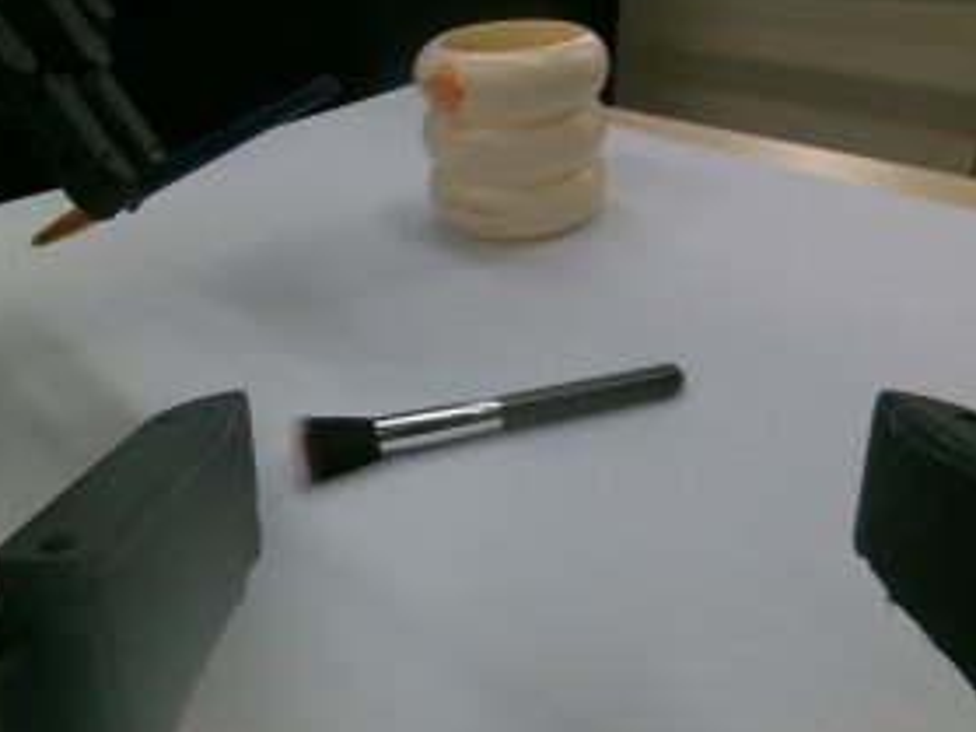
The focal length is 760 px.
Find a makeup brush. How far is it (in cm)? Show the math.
Pixel: (348, 443)
Endpoints: (300, 451), (667, 396)
Span in the image = √((667 - 300)² + (451 - 396)²) = 371 px
Actual span ≈ 13.9 cm
Depth = focal length × actual span / span in the image = 760 × 13.9 / 371 = 28.5 cm
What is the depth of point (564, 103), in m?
0.379
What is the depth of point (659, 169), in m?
0.491
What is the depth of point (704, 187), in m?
0.463
